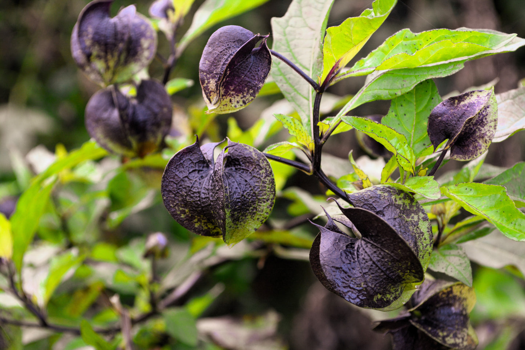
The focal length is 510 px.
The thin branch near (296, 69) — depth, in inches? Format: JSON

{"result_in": 6}

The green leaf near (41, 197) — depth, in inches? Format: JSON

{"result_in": 10}

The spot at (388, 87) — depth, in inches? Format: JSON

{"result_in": 7}

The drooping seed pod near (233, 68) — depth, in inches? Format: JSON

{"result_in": 6}

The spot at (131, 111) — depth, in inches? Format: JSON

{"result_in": 9}

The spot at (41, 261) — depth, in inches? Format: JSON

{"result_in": 12}

